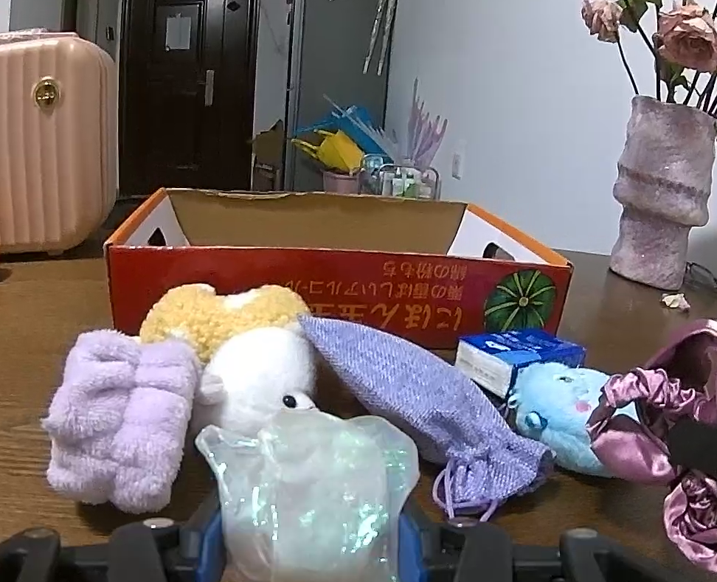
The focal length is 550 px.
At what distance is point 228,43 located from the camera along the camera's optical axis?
438.2 centimetres

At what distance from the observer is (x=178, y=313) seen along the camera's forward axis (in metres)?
0.295

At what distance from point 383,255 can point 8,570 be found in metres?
0.305

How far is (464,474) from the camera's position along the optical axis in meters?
0.228

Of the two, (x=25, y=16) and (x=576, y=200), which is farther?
(x=25, y=16)

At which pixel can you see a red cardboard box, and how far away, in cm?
(339, 285), 36.2 cm

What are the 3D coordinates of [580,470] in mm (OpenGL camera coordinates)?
(112, -86, -248)

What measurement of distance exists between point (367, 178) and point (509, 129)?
801 millimetres

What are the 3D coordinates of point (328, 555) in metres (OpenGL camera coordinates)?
(-0.006, -0.058, -0.111)

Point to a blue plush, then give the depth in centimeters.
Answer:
(556, 411), 26.2 centimeters

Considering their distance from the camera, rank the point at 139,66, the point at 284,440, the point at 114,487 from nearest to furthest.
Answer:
the point at 284,440 < the point at 114,487 < the point at 139,66

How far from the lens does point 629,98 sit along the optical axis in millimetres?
1014

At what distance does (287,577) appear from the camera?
10.9cm

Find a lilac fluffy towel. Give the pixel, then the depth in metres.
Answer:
(120, 425), 0.187 metres

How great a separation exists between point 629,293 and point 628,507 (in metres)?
0.421

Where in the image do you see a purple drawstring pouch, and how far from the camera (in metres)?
(411,396), 0.244 metres

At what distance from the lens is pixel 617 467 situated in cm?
20.7

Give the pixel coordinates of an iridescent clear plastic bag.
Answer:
(310, 507)

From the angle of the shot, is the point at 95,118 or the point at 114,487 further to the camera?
the point at 95,118

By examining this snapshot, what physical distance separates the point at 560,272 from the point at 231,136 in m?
4.674

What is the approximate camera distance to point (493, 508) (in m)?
0.224

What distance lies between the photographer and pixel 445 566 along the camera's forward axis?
96 millimetres
